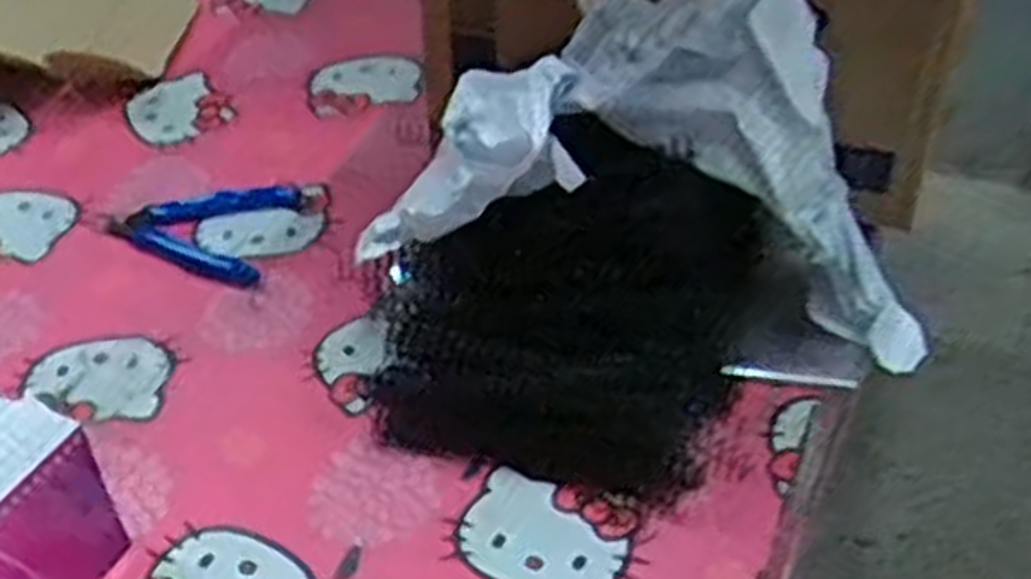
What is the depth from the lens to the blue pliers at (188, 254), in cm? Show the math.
Opposite edges: (103, 223), (314, 200)
Physical size parallel to the image plane: about 13.0 cm
Size in pixels = sqrt((314 - 103)^2 + (223 - 200)^2) = 212 px
Focal length: about 1250 px
Distance = focal length * physical size / size in pixels = 1250 * 13.0 / 212 = 76.7 cm
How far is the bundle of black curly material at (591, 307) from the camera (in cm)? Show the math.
Opposite edges: (604, 122), (524, 473)
Physical size parallel to the image plane: about 17.6 cm
Size in pixels = sqrt((604 - 524)^2 + (473 - 122)^2) = 360 px
Distance = focal length * physical size / size in pixels = 1250 * 17.6 / 360 = 61.1 cm
